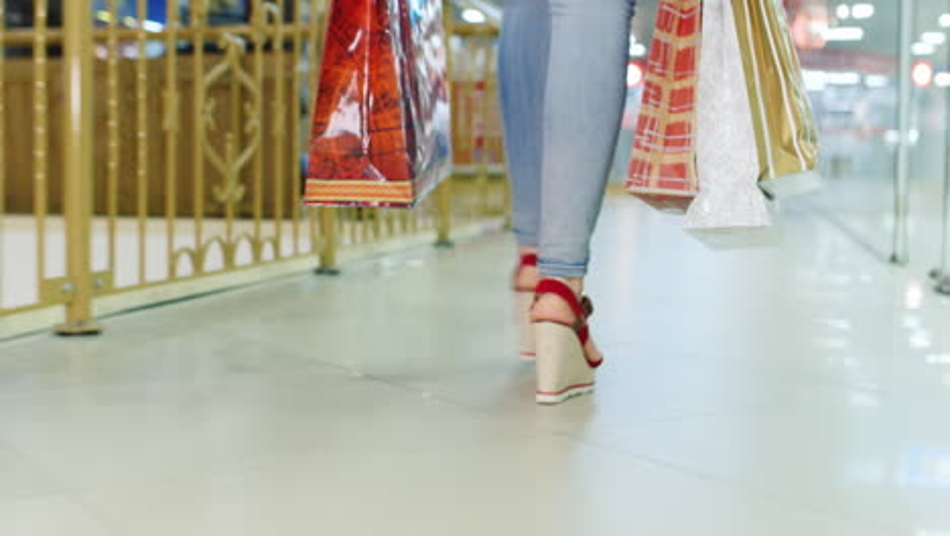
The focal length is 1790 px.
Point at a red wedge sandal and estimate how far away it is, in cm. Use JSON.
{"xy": [565, 350], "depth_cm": 254.7}
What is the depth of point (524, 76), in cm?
288.1
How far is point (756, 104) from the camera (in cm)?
245.1
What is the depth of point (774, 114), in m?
2.455
